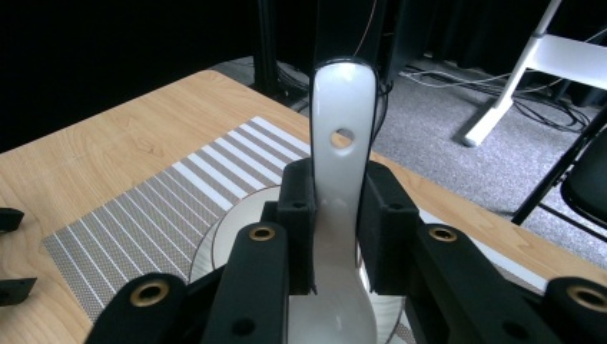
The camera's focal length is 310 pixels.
Taking depth into account, the spot at pixel 186,250 and the spot at pixel 284,96 are 133 centimeters apart.
The distance from the camera to the spot at pixel 487,141 is 143 centimeters.
Looking through the camera, the spot at pixel 27,194 is about 37 centimeters away.
Seen from the camera, the spot at pixel 186,250 lies at a depth of 31 centimeters.
